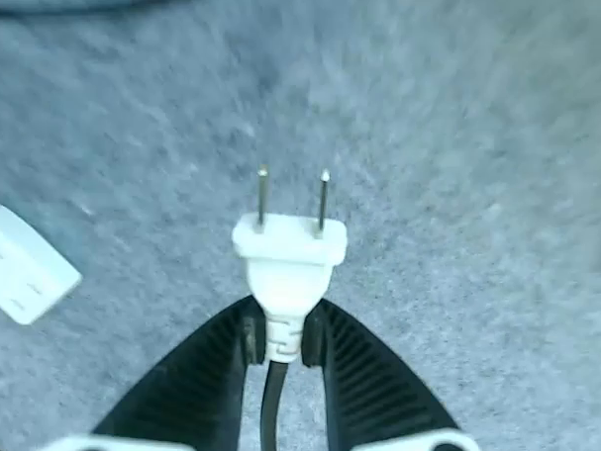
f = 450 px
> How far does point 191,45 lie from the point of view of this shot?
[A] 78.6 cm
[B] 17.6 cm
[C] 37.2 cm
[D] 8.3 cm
B
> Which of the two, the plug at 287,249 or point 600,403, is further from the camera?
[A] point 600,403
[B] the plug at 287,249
A
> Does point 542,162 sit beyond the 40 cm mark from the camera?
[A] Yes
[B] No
B
